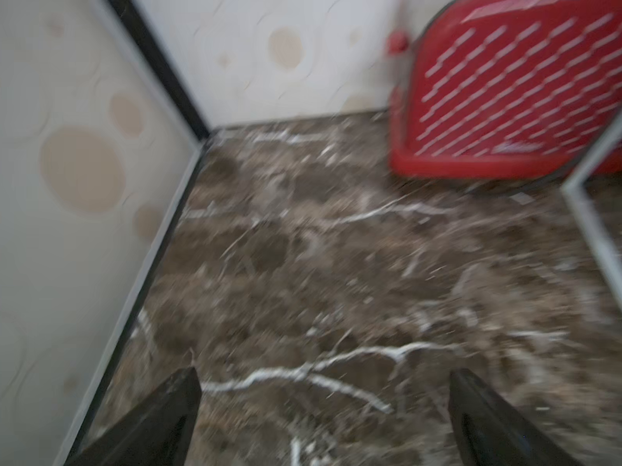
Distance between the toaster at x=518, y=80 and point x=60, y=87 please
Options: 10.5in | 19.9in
19.9in
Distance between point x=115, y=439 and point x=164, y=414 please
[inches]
0.5in
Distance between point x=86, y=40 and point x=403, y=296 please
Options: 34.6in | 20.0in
20.0in
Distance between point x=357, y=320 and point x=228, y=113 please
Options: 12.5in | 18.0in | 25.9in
18.0in
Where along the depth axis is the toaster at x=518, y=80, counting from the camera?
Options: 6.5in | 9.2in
9.2in
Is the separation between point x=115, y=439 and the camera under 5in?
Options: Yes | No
Yes
